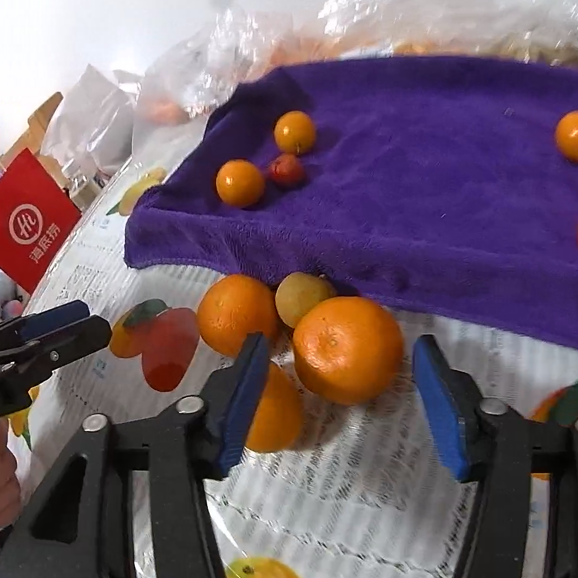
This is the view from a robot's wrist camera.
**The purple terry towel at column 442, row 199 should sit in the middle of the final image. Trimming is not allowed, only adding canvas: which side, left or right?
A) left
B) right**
B) right

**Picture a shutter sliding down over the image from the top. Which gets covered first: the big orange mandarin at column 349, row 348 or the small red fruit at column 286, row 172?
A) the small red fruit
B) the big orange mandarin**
A) the small red fruit

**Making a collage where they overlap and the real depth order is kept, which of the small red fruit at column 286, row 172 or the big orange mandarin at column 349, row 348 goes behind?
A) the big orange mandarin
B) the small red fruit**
B) the small red fruit

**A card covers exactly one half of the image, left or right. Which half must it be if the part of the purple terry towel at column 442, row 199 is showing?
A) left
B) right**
A) left

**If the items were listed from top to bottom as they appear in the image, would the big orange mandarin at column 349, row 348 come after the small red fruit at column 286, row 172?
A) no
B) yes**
B) yes

